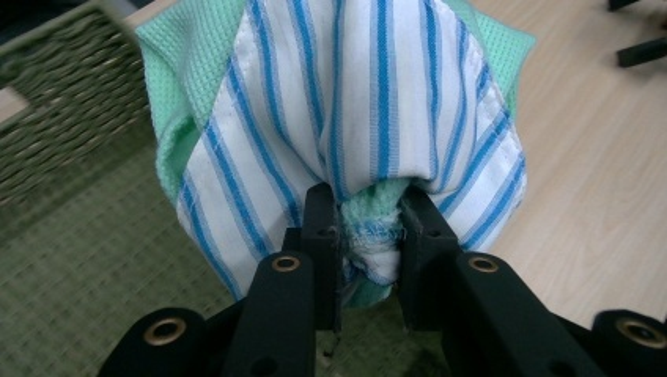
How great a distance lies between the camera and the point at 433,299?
0.079 meters

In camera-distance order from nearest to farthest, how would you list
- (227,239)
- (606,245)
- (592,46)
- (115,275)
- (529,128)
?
1. (227,239)
2. (115,275)
3. (606,245)
4. (529,128)
5. (592,46)

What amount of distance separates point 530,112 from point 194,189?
1.201 ft

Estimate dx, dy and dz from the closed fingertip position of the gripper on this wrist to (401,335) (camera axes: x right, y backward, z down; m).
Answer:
(0.044, -0.151, 0.107)

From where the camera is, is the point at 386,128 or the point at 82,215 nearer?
the point at 386,128

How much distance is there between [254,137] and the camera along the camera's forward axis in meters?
0.105

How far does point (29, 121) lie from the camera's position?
10.27 inches

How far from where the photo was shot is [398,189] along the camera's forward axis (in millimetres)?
91

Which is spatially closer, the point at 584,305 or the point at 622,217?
the point at 584,305

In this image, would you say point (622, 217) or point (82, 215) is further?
point (622, 217)

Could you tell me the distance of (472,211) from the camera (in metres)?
0.102

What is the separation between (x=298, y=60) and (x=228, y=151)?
0.034m

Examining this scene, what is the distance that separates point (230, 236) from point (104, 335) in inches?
9.07

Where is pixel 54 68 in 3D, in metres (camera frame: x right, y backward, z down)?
(-0.203, -0.247, -0.088)

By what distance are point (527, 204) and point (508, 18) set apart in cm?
24.6

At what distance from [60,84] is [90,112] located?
36 mm

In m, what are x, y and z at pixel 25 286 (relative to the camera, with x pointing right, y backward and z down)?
(-0.245, -0.270, 0.078)

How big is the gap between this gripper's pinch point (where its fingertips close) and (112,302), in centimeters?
25.4

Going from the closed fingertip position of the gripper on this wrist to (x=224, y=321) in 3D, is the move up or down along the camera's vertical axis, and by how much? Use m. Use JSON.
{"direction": "down", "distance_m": 0.018}

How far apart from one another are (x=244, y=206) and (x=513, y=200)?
3.32 inches

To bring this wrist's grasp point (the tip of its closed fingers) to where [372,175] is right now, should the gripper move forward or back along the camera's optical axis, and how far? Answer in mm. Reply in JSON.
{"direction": "back", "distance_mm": 29}

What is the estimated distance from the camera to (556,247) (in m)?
0.302

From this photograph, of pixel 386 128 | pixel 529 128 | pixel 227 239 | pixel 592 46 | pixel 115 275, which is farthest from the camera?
pixel 592 46

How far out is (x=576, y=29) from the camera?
0.410 m

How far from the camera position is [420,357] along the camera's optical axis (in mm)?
260

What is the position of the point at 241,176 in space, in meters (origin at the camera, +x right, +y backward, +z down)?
(-0.029, -0.106, -0.004)

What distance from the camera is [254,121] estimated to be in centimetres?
10.4
